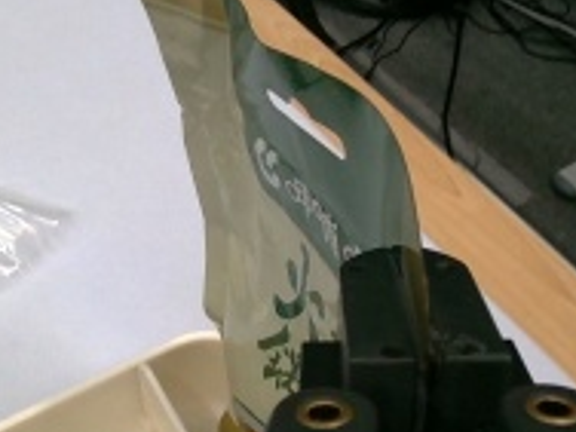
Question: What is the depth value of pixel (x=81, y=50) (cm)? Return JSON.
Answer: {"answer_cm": 40.4}

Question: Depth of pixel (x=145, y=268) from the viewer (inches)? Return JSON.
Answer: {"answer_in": 12.3}

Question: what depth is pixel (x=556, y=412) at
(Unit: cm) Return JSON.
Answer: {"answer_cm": 6.8}

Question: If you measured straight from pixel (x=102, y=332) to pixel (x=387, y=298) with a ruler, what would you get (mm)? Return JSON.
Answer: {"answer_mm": 222}

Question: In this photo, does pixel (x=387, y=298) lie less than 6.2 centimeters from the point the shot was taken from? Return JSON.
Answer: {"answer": false}

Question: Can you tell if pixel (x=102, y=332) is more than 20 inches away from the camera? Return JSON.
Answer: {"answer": false}

